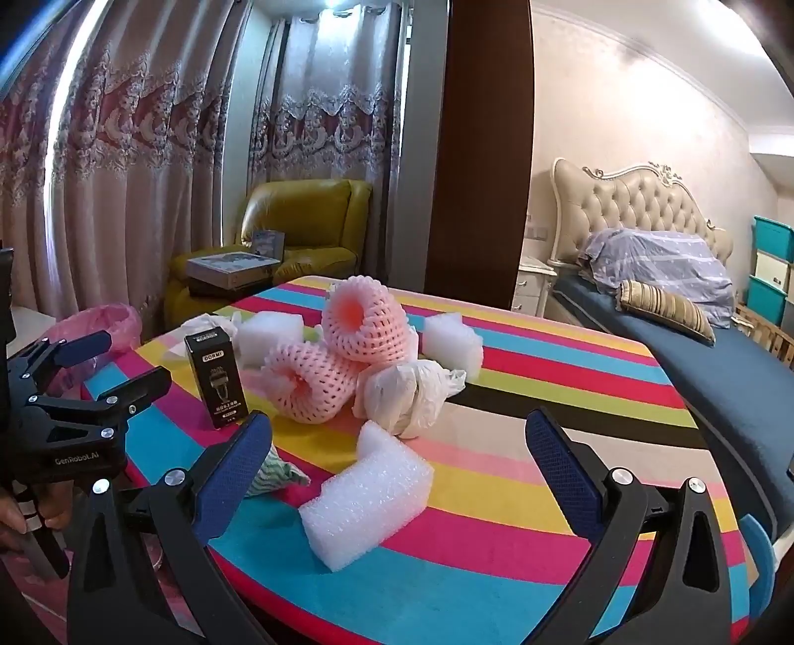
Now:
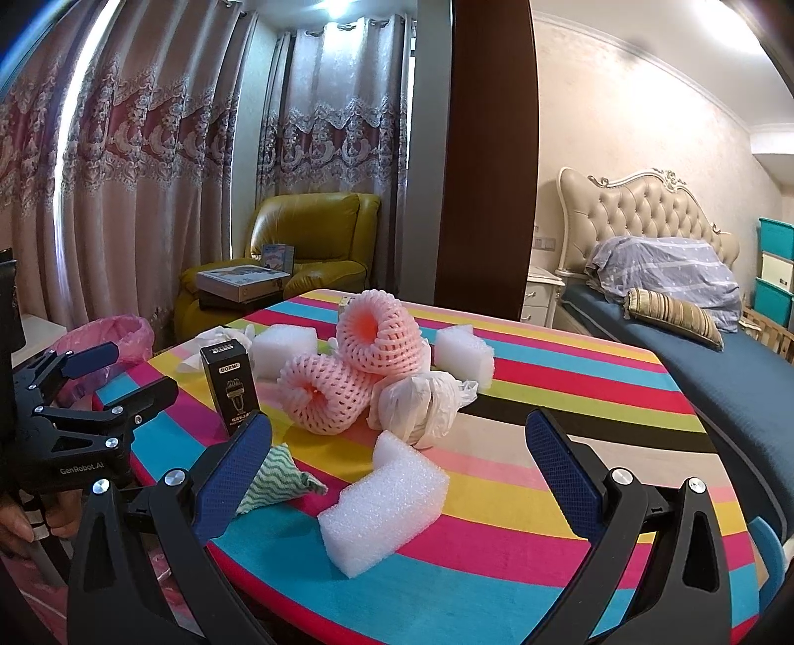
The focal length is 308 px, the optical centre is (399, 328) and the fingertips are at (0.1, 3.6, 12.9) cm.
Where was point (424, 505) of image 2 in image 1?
[407, 497]
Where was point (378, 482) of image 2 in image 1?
[360, 473]
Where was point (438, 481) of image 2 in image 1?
[423, 473]
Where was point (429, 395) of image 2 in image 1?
[414, 384]
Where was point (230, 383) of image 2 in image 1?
[213, 372]
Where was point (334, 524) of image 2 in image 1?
[315, 517]
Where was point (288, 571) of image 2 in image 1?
[272, 565]
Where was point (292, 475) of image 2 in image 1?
[274, 465]
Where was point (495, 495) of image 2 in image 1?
[481, 488]
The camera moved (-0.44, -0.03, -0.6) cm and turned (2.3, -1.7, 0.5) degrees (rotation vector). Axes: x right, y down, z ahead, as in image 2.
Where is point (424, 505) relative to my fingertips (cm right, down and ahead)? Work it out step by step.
Same point in image 1: (407, 497)
Lens distortion: too large to triangulate
Depth ≈ 16.1 cm
Right of the camera ≈ 1.4 cm
Down from the camera ≈ 10.5 cm
From the fingertips = (right, down, depth) - fingertips = (1.4, 10.5, 16.1) - (0.1, 3.6, 12.9) = (1.3, 6.9, 3.2) cm
Between the fingers? no
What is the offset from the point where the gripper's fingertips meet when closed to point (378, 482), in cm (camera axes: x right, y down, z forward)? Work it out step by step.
Same point in image 1: (360, 473)
Lens distortion: small
With the camera's turn undone = (360, 473) rotated by (-2.3, 1.7, -0.5) degrees = (370, 488)
Parallax in x = 370 - 378 = -8 px, too small to triangulate
Depth ≈ 16.6 cm
Right of the camera ≈ -1.3 cm
Down from the camera ≈ 9.1 cm
From the fingertips = (right, down, depth) - fingertips = (-1.3, 9.1, 16.6) - (0.1, 3.6, 12.9) = (-1.4, 5.5, 3.7) cm
Between the fingers? no
